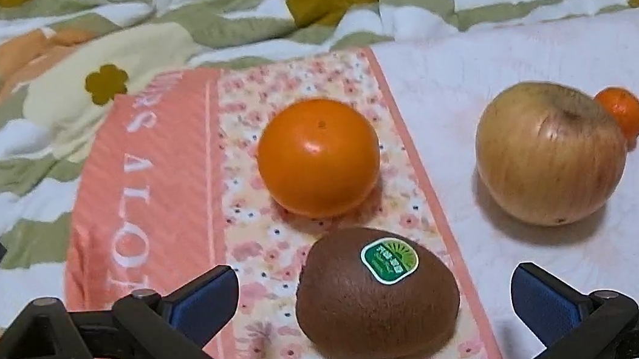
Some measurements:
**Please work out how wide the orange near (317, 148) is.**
~5.7 cm

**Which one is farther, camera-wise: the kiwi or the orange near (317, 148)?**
The orange

